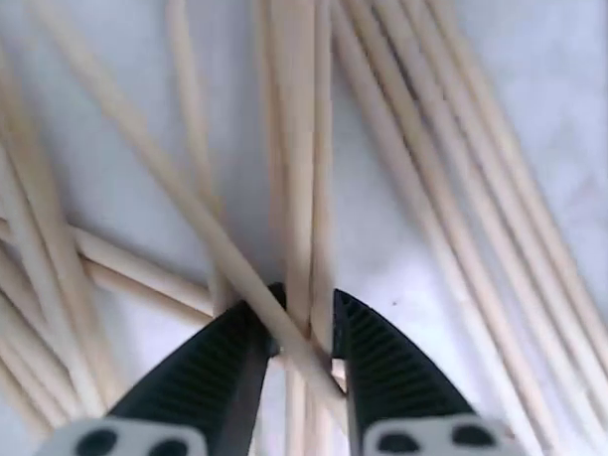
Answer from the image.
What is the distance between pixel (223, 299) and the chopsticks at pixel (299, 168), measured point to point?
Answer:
0.04 meters
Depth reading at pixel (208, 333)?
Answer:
0.11 meters
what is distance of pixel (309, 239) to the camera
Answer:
0.12 meters
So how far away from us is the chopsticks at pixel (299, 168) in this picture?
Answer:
0.11 meters
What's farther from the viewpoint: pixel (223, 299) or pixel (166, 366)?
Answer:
Pixel (223, 299)
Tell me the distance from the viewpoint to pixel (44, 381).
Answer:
0.12 meters
